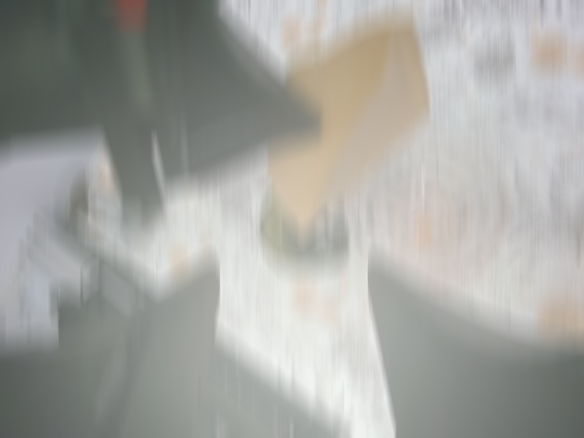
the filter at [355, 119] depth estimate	6.6 inches
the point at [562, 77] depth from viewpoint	16.5 inches
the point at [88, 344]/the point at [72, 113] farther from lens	The point at [72, 113]
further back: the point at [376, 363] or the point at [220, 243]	The point at [220, 243]
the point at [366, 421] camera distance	16.7 inches
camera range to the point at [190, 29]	4.4 inches
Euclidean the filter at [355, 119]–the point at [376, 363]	13.8 inches
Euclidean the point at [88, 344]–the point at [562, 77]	21.2 inches
